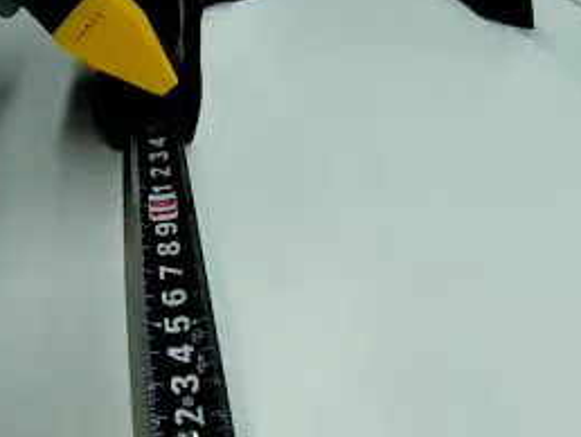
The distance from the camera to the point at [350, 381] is 155 millimetres.
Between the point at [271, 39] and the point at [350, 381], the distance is 233 millimetres.
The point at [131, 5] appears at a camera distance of 162 millimetres.
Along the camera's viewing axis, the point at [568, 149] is 286 millimetres out.
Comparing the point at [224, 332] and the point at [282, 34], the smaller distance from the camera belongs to the point at [224, 332].
